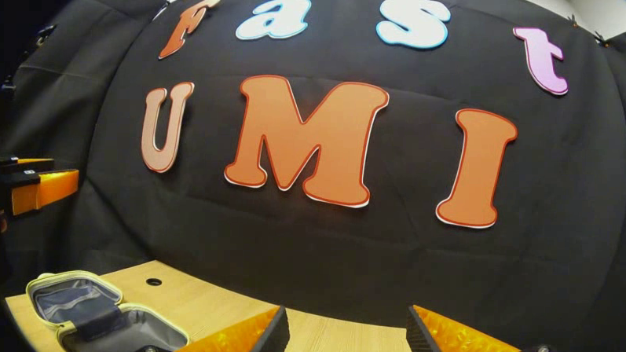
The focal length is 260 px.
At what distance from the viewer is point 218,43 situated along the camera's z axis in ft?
1.94

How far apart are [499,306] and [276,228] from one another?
0.61 m

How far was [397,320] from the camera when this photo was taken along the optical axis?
50.5 cm

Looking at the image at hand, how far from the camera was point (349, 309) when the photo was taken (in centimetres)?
53.2

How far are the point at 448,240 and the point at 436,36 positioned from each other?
1.740ft

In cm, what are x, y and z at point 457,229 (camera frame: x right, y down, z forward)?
(29.9, 12.3, 45.1)

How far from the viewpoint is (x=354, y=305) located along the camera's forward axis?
527 millimetres

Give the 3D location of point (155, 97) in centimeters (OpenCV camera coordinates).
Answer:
(-49.8, -29.0, 63.9)

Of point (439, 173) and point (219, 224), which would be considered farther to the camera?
point (219, 224)

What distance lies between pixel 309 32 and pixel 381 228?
1.784ft

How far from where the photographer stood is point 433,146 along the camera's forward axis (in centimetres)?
45.8

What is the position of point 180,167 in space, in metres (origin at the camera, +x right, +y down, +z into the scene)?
(-0.358, -0.034, 0.611)

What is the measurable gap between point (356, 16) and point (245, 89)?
336 mm

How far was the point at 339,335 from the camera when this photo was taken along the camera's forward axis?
481 millimetres

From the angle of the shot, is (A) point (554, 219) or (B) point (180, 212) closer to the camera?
(A) point (554, 219)

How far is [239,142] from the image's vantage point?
1.828 ft

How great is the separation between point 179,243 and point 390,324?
63.7 cm

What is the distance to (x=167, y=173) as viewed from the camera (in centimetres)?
62.7

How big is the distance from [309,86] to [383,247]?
42.2cm

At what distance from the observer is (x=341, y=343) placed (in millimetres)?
448

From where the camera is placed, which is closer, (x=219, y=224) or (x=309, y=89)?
(x=309, y=89)
